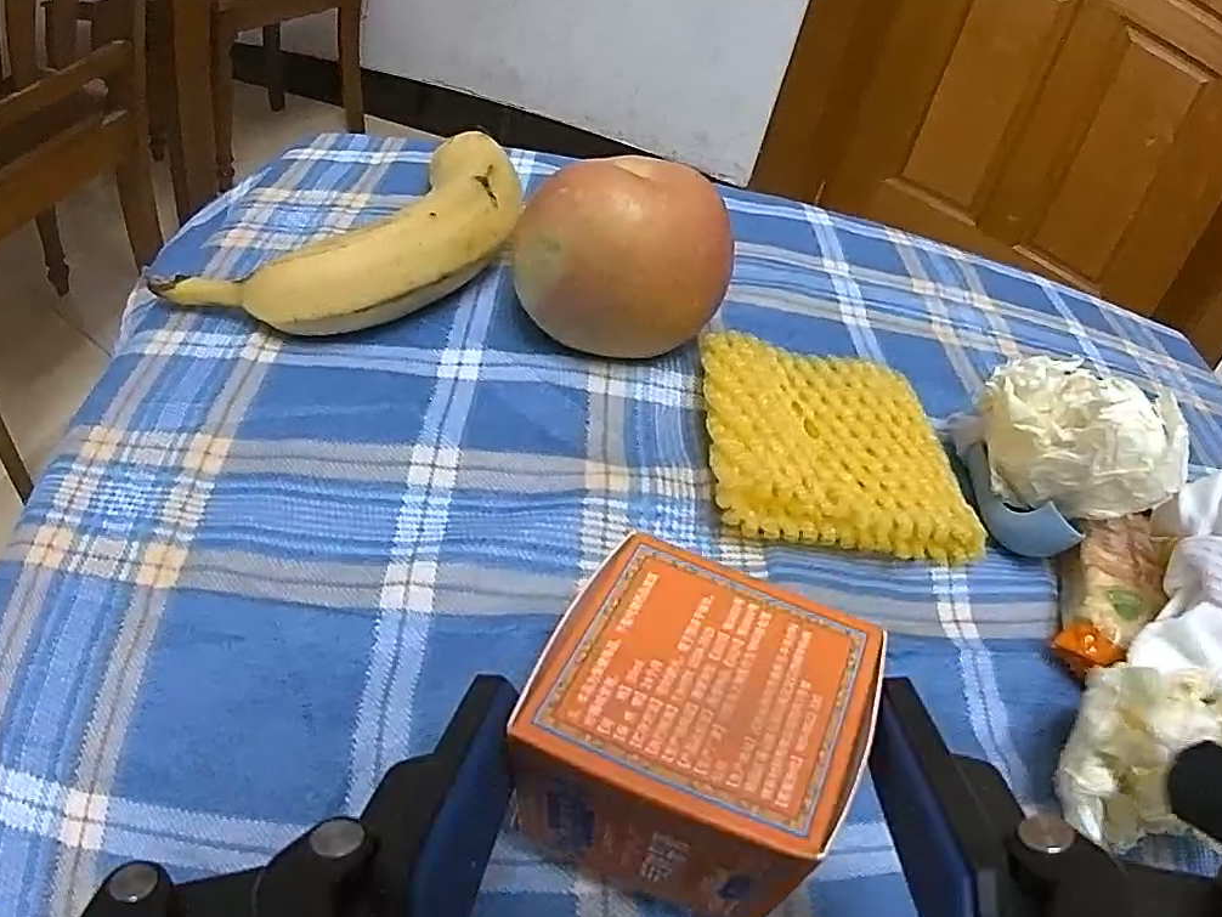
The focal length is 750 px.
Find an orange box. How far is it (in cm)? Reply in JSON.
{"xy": [694, 718], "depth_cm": 10.0}
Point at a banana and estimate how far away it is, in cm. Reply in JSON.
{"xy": [369, 275], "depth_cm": 20.4}
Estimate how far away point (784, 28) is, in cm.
114.0
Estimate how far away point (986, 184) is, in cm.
138.2
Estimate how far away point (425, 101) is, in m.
1.499
